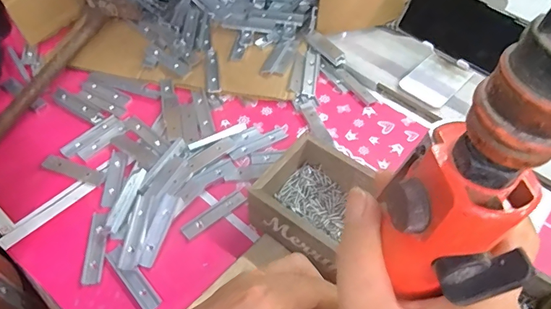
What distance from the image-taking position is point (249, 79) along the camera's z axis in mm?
589

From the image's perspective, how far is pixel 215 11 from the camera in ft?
2.21

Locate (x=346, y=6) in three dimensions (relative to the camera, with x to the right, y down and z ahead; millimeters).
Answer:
(104, -217, 615)

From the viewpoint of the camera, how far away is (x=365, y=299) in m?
0.17

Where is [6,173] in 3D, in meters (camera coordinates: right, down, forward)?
(-0.324, 0.023, 0.507)

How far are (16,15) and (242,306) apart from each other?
54.2 centimetres

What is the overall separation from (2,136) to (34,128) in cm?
3.6

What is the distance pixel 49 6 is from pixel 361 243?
0.61 metres

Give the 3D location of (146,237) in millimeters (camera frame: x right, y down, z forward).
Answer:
(-133, 86, 436)

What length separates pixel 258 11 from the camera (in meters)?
0.65

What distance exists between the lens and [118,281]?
41.9 centimetres

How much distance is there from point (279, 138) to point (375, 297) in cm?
38.2

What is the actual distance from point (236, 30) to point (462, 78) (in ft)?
1.10

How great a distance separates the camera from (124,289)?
416 mm

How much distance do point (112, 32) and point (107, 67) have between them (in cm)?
5.8

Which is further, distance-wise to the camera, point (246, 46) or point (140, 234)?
point (246, 46)

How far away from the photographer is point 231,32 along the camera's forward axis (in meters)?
0.64

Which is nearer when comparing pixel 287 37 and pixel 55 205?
pixel 55 205

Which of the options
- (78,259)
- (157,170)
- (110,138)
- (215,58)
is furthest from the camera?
(215,58)

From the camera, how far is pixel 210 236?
0.45 m

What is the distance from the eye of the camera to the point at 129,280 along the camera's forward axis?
1.362 ft

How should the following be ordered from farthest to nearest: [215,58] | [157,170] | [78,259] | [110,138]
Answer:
[215,58] > [110,138] > [157,170] > [78,259]

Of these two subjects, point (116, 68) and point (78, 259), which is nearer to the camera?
point (78, 259)
